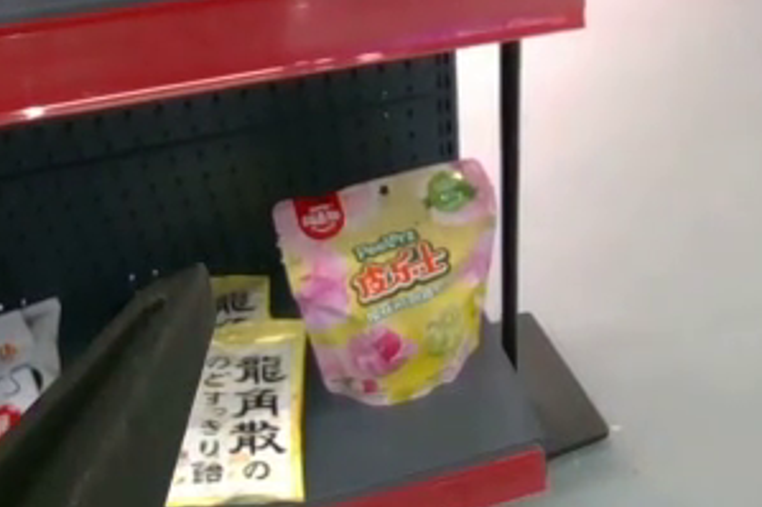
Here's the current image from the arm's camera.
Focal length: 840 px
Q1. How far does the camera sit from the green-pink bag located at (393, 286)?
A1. Approximately 67 centimetres.

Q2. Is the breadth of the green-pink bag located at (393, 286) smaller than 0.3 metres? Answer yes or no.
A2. Yes.

